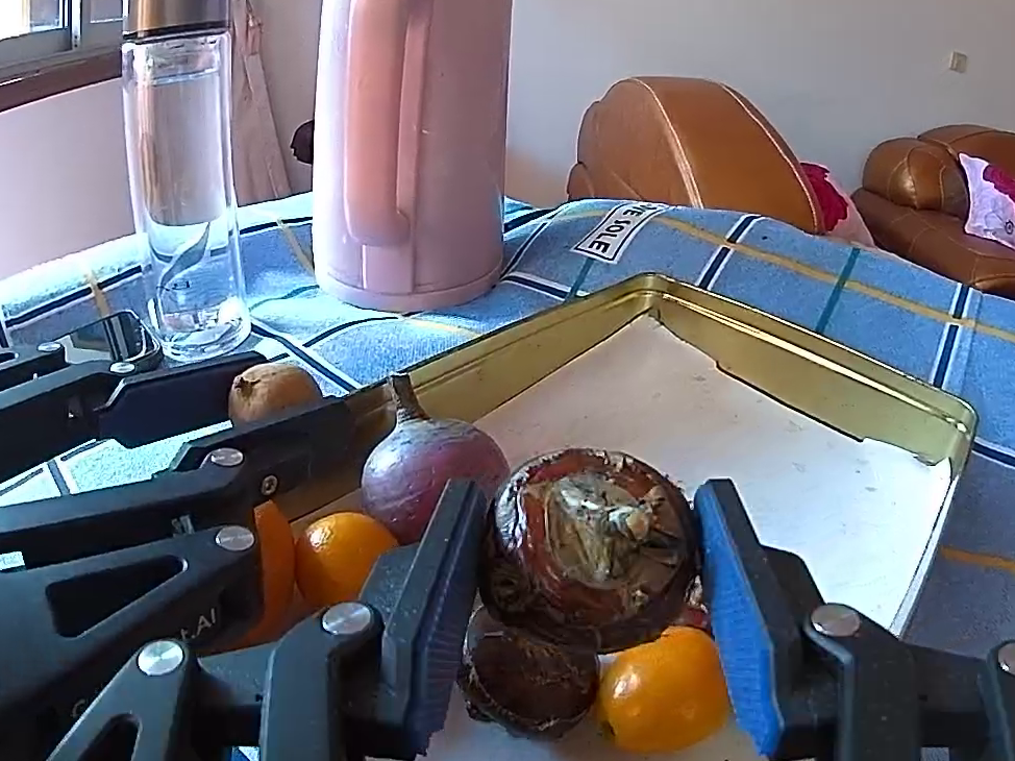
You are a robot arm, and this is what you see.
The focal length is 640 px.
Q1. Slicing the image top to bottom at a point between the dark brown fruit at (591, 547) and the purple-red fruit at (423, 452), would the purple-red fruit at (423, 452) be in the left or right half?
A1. left

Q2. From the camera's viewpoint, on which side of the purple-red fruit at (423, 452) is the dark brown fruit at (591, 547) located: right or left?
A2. right

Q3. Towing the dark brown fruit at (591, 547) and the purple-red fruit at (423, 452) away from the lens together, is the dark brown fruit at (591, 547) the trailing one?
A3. yes

